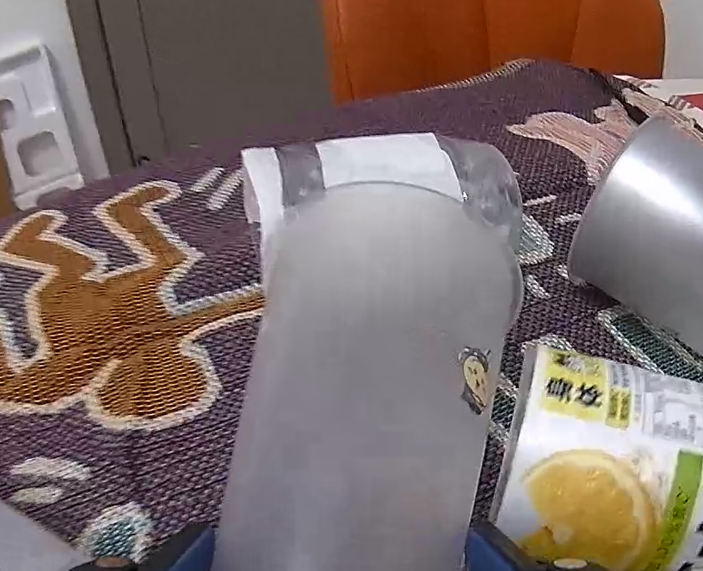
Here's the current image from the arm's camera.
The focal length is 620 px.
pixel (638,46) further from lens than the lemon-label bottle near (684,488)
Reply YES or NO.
YES
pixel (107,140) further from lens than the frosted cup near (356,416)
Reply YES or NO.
YES
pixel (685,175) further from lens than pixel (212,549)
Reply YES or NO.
YES
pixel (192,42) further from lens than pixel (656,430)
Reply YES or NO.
YES
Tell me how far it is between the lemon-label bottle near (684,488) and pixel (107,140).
159.6 cm
